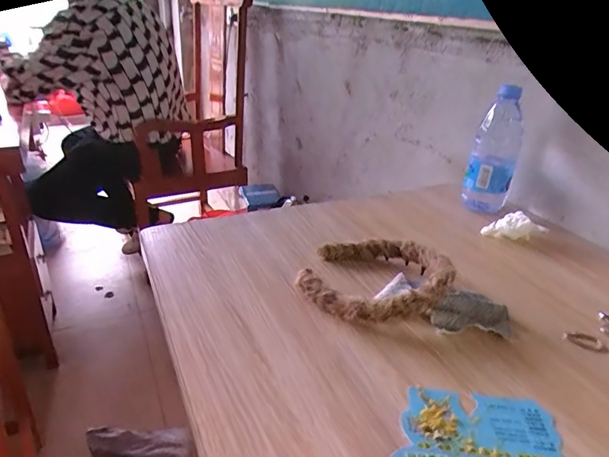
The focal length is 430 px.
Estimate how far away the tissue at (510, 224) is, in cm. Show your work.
Endpoints: (481, 228), (549, 231)
Physical span ≈ 9.4 cm
Apparent span = √((549 − 481)² + (231 − 228)²) = 68 px
Depth = focal length × physical span ÷ apparent span = 430 × 9.4 ÷ 68 = 59.4 cm
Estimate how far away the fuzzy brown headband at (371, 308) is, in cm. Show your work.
Endpoints: (295, 280), (455, 280)
Physical span ≈ 17.4 cm
Apparent span = 455 − 295 = 160 px
Depth = focal length × physical span ÷ apparent span = 430 × 17.4 ÷ 160 = 46.8 cm
